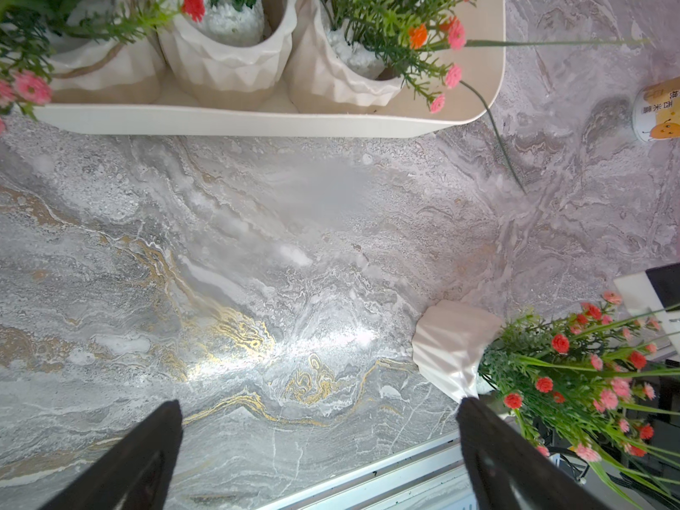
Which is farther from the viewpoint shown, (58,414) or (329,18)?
(58,414)

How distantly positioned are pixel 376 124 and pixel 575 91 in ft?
1.114

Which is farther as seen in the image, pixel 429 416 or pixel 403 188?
pixel 429 416

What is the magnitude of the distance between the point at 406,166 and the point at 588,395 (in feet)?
0.748

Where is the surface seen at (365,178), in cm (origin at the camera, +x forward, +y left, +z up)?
(28.7, -2.5, 7.2)

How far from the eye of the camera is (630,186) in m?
0.450

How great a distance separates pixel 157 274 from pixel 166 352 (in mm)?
63

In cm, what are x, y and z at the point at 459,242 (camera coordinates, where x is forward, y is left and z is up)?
(34.0, -13.7, 1.3)

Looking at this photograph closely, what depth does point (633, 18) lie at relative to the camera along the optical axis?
41.4cm

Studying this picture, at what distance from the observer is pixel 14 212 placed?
186 millimetres

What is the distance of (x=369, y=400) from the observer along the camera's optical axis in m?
0.315

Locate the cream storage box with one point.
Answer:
(225, 124)

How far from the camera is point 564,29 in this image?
0.368 meters

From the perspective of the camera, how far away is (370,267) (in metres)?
0.299

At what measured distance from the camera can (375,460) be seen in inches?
12.89

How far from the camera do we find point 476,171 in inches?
13.34

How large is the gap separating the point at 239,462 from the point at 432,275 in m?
0.264

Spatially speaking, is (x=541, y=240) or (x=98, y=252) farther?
(x=541, y=240)
